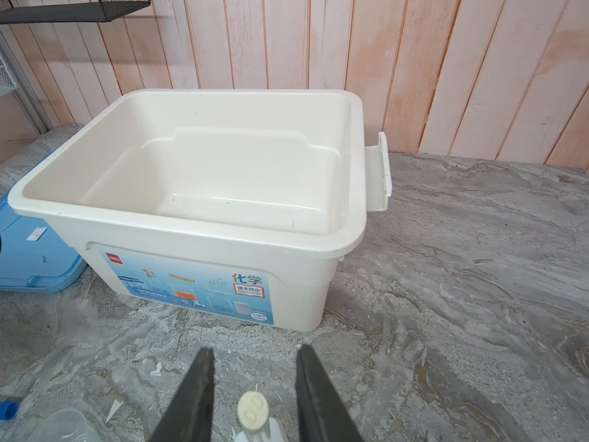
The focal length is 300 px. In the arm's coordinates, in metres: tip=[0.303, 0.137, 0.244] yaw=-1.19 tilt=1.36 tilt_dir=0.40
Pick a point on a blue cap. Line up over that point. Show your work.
Blue cap: pixel (5, 409)
Spot straight below the gripper: (267, 428)
Gap right in the picture ≈ -0.273 m
Gap up in the picture ≈ 0.064 m
Picture right, in the arm's axes = (cos(yaw), sin(yaw)) = (cos(-1.19), sin(-1.19)) = (0.372, -0.928)
Picture up, in the arm's axes = (-sin(yaw), cos(yaw)) = (0.928, 0.372)
Move = gap right * picture right + gap up * picture up = -0.273 * (0.372, -0.928) + 0.064 * (0.928, 0.372) = (-0.042, 0.277) m
Goal = tip + move = (0.303, 0.137) + (-0.042, 0.277) = (0.261, 0.414) m
Length of the move = sqrt((-0.042)^2 + 0.277^2) = 0.280 m
Lined up before the move (within 0.02 m)? 0.280 >= 0.02, so no
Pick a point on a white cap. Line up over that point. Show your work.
White cap: pixel (252, 409)
Spot straight below the gripper: (267, 428)
Gap right in the picture ≈ -0.006 m
Gap up in the picture ≈ 0.007 m
Picture right, in the arm's axes = (cos(yaw), sin(yaw)) = (cos(-1.19), sin(-1.19)) = (0.372, -0.928)
Picture up, in the arm's axes = (-sin(yaw), cos(yaw)) = (0.928, 0.372)
Move = gap right * picture right + gap up * picture up = -0.006 * (0.372, -0.928) + 0.007 * (0.928, 0.372) = (0.004, 0.008) m
Goal = tip + move = (0.303, 0.137) + (0.004, 0.008) = (0.307, 0.145) m
Length of the move = sqrt(0.004^2 + 0.008^2) = 0.009 m
Lined up before the move (within 0.02 m)? 0.009 < 0.02, so yes
